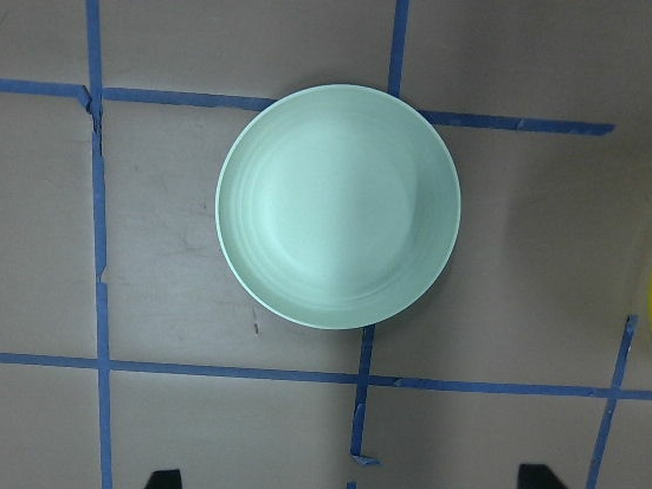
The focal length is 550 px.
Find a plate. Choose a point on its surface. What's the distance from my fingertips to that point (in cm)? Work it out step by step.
Where the fingertips would meet: at (346, 483), depth ~ 16.0 cm
Plate: at (336, 205), depth ~ 46.6 cm
Ahead = object depth - fingertip depth = 46.6 - 16.0 = 30.6 cm
Right of the fingertips ~ 1.6 cm
Down from the fingertips ~ -12.6 cm
Distance = sqrt(ahead**2 + right**2 + down**2) = sqrt(30.6**2 + 1.6**2 + (-12.6)**2) = 33.1 cm
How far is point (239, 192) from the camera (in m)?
0.46
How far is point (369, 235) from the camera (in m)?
0.47
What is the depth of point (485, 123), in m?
0.45
